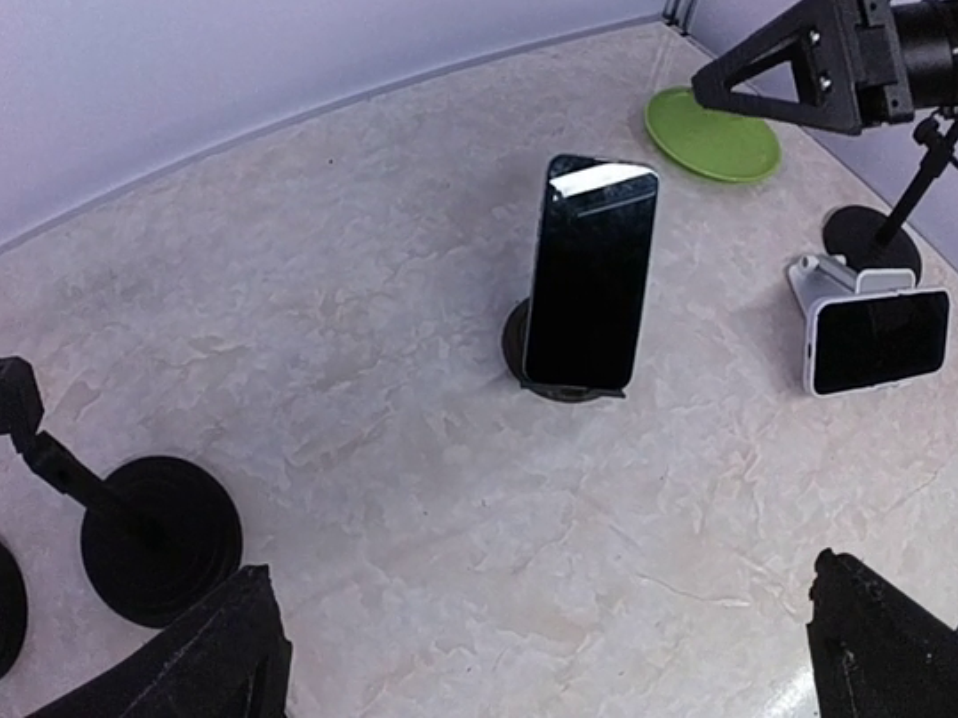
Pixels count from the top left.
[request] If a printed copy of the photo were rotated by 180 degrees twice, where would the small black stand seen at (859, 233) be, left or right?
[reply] right
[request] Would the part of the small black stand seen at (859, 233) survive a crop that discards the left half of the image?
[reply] yes
